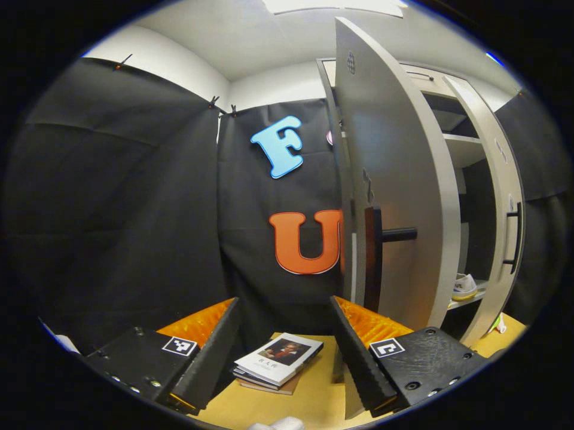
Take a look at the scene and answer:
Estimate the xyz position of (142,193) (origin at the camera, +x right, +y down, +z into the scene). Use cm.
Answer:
(-58.7, -10.3, 61.1)

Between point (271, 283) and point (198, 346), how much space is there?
0.962 m

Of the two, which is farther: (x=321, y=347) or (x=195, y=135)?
(x=195, y=135)

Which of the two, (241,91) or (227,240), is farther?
(241,91)

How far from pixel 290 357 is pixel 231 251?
0.678 m

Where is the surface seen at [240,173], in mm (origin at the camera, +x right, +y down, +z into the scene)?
(-262, -263, 1020)

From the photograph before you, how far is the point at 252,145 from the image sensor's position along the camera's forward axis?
3.414 feet

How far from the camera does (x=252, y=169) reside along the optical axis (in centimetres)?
102.4

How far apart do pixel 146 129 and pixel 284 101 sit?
84.2 cm

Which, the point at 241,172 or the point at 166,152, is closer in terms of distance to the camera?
the point at 166,152

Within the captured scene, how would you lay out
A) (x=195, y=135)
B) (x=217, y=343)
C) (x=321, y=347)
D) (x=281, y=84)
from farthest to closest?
1. (x=281, y=84)
2. (x=195, y=135)
3. (x=321, y=347)
4. (x=217, y=343)

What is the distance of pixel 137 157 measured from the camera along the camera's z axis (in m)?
0.579

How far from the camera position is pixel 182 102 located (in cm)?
72.8

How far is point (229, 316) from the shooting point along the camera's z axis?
10.8 cm

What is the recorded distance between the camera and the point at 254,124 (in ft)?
3.414

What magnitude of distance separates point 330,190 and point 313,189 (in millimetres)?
92

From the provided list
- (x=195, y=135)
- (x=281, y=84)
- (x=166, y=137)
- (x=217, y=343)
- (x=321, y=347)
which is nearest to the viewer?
(x=217, y=343)

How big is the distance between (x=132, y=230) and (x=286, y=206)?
29.07 inches

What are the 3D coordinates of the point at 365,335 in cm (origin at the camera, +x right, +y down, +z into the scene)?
(4.2, 7.4, 7.7)

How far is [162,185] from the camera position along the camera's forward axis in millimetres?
696

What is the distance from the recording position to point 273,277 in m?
0.961

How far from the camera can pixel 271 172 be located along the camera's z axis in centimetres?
101.6

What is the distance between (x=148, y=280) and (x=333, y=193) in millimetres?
963
